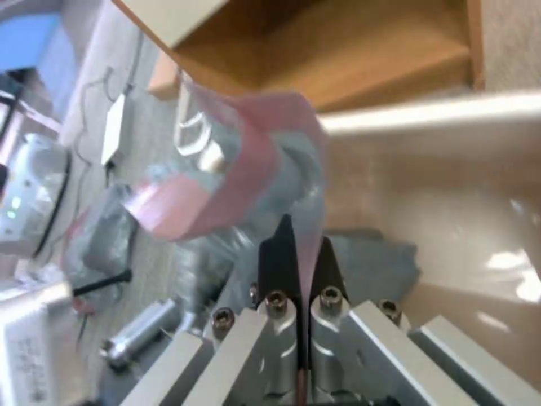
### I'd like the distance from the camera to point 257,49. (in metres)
I'd estimate 0.635 m.

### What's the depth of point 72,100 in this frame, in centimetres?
Close to 189.2 cm.

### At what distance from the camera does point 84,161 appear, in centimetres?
Somewhere near 143.7 cm.

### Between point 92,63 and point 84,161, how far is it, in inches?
About 26.5 in.

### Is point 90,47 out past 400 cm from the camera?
No

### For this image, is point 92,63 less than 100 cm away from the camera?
No

